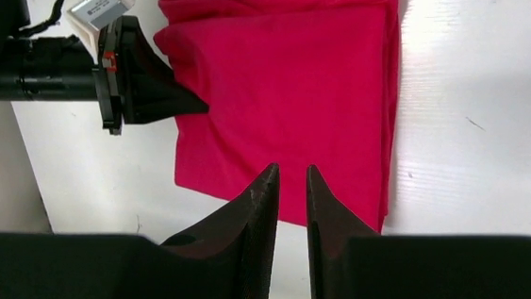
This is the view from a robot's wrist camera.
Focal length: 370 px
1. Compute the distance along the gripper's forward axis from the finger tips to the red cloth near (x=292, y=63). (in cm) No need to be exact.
About 18cm
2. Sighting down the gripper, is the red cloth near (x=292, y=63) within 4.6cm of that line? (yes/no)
No
